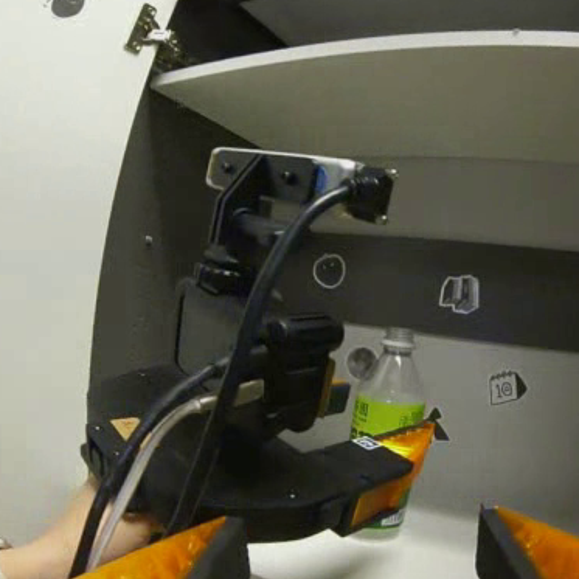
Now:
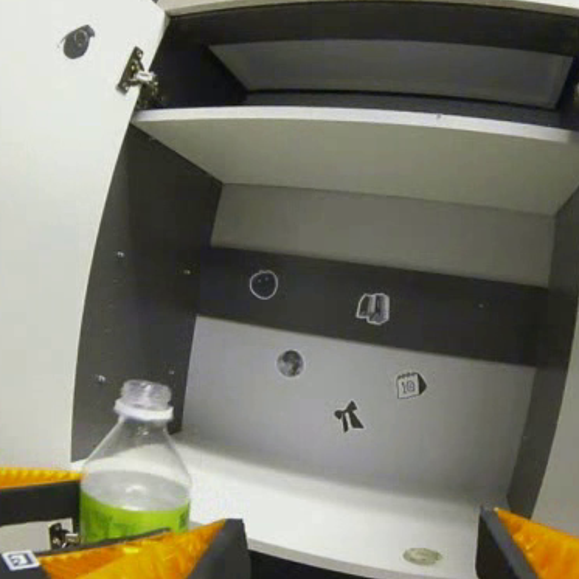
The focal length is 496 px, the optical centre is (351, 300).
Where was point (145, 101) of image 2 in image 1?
[164, 63]
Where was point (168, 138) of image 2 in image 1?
[196, 103]
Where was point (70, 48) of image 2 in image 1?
[61, 7]
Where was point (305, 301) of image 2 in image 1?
[377, 289]
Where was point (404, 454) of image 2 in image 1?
[499, 472]
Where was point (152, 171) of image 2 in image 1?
[182, 145]
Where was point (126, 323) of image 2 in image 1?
[159, 320]
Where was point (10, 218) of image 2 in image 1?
out of view
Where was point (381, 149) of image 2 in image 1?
[448, 88]
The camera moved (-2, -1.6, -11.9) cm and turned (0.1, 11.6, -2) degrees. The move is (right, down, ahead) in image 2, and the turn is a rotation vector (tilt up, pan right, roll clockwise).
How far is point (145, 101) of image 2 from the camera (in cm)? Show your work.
Same point in image 1: (164, 63)
Lens distortion: too large to triangulate
Depth by eye ≈ 49.0 cm
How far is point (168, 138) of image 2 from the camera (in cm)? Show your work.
Same point in image 1: (196, 103)
Lens distortion: too large to triangulate
Depth by eye ≈ 53.4 cm
